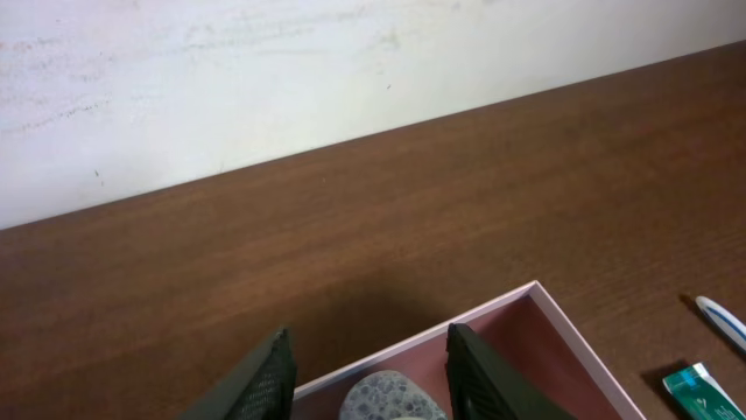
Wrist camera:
Left/right offset of the green packet at [692, 386] with respect to the end effector (meters)?
0.200 right
From the end effector's own viewpoint, up or down to point at the green packet at [692, 386]?
down
Is the green packet at [692, 386] still farther away than 0.07 meters along the line the tool tip is pointing? (yes/no)
yes
